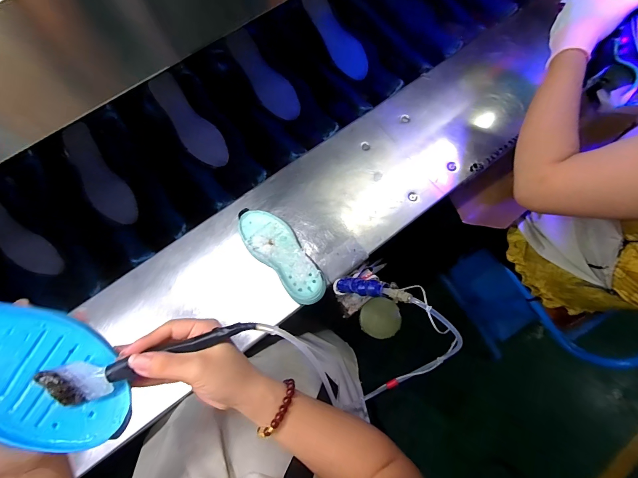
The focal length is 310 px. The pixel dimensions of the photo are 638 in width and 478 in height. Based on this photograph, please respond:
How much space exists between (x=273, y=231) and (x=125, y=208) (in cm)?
29.5

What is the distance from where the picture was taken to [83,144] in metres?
0.564

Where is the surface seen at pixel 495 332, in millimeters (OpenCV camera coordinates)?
(580, 308, 1033)

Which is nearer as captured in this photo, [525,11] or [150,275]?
[150,275]

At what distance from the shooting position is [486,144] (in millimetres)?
638

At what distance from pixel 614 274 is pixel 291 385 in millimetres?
564

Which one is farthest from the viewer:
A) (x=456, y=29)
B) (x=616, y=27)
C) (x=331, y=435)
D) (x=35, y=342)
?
(x=456, y=29)

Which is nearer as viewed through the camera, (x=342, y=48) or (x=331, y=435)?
(x=331, y=435)

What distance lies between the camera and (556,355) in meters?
1.199

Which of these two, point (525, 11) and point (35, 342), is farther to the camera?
point (525, 11)

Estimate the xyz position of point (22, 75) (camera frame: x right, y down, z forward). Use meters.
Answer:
(-0.391, -0.216, 0.414)

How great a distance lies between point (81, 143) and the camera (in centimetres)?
56.2

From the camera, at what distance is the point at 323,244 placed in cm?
57.5

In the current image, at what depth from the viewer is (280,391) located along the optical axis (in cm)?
29.9

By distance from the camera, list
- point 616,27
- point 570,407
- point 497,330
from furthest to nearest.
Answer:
point 570,407 > point 497,330 > point 616,27

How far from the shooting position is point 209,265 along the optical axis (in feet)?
1.851

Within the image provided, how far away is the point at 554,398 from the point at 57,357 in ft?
5.139

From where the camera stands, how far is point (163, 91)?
61.2 centimetres

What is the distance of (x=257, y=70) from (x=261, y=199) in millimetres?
272

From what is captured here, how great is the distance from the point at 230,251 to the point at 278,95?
0.349m

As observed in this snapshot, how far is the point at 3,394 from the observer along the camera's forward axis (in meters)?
0.247

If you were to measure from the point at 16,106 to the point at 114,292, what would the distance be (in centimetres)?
30.0

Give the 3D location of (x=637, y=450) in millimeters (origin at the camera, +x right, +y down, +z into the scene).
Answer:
(1174, 781, 1157)
